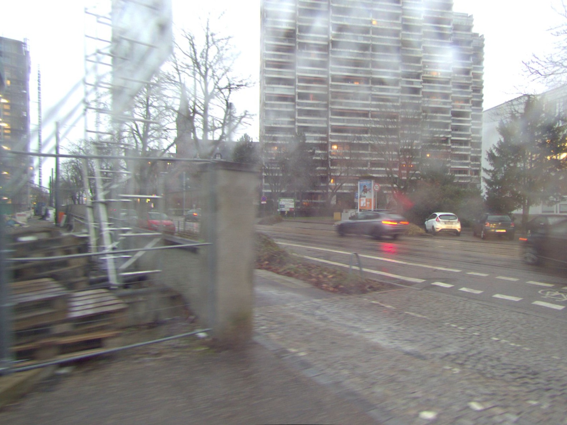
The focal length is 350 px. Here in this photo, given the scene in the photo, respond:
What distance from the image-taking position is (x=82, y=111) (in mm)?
7890

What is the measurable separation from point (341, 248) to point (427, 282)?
5.69 metres

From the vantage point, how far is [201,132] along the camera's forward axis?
52.0 feet

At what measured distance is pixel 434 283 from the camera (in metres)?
7.91

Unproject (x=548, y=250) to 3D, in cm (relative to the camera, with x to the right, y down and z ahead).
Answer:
(723, 100, 917)

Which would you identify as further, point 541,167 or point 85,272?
point 541,167

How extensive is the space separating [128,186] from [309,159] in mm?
51194

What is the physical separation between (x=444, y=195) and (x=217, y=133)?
23.5 m

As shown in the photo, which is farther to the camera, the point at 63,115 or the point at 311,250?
the point at 311,250

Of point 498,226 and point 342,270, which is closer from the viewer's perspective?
point 342,270

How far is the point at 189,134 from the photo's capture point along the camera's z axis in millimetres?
16489

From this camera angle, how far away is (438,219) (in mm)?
22076

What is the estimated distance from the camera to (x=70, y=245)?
5293 millimetres

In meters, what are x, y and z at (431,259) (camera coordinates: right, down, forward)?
(4.76, 1.45, 10.99)

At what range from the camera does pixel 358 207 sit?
95.1 feet

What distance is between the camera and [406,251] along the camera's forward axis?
12.6m

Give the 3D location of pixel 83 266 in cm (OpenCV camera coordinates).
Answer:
(-324, 85, 582)

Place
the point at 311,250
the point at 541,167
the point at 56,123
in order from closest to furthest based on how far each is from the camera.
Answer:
the point at 56,123 < the point at 311,250 < the point at 541,167

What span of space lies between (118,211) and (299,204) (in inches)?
1940

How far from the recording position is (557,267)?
9214 millimetres

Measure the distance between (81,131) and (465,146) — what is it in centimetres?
7501

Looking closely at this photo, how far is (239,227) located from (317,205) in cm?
4885

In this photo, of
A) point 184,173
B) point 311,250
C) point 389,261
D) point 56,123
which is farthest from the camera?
point 184,173
